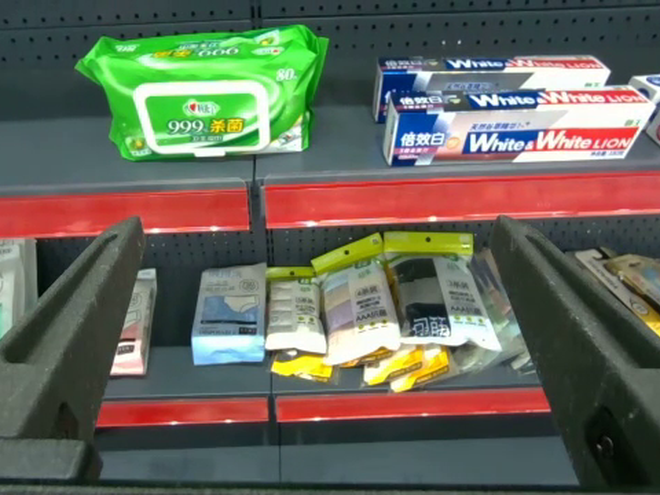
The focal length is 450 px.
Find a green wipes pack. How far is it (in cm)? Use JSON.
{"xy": [209, 91], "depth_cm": 38.7}
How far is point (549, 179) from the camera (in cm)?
42.3
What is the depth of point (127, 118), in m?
0.414
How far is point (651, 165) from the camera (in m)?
0.428
